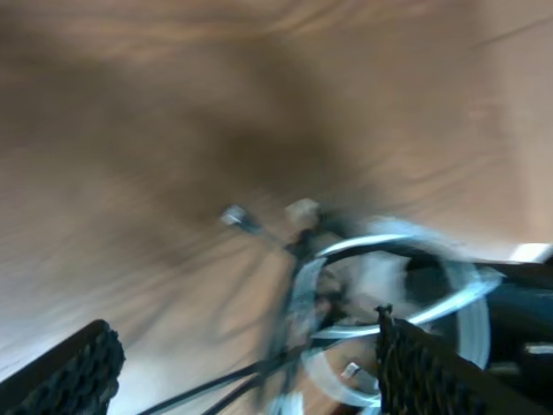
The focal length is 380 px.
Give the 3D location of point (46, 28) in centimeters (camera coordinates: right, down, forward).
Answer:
(-15.5, -12.1, 24.0)

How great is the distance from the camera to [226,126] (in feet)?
1.07

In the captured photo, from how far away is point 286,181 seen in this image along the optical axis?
1.199ft

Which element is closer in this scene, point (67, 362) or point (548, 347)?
point (67, 362)

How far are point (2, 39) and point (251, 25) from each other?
21.0 centimetres

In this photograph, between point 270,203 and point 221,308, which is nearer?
point 221,308

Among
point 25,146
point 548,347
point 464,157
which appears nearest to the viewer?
point 548,347

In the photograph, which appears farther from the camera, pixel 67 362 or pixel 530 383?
pixel 530 383

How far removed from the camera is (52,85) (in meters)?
0.24

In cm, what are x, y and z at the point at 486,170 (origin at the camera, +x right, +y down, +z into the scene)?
(35.7, -6.4, 66.0)

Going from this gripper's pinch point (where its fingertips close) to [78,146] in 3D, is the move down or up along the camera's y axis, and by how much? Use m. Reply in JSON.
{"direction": "up", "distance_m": 0.075}

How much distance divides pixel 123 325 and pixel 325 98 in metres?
0.30

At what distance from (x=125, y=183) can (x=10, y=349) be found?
126 millimetres

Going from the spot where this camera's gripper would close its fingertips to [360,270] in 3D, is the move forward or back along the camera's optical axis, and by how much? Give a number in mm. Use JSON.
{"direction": "forward", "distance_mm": 97}

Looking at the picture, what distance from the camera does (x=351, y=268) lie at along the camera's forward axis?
0.634 feet

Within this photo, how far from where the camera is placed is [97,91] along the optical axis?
258mm

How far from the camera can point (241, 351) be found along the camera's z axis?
316mm

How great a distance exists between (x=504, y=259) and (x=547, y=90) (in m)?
0.30

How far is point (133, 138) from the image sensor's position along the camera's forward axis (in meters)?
0.27

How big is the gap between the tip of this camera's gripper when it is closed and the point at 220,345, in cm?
22.7

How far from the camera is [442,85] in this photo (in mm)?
587

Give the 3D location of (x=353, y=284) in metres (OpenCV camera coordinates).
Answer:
(0.038, 0.039, 0.193)

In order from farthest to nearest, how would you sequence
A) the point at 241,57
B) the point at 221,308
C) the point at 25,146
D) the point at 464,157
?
the point at 464,157 > the point at 241,57 > the point at 221,308 > the point at 25,146

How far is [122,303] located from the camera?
0.842ft

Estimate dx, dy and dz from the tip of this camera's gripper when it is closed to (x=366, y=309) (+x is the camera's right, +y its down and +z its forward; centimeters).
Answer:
(5.3, 1.7, 9.6)

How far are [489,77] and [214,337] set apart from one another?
0.69 metres

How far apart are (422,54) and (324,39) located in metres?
0.21
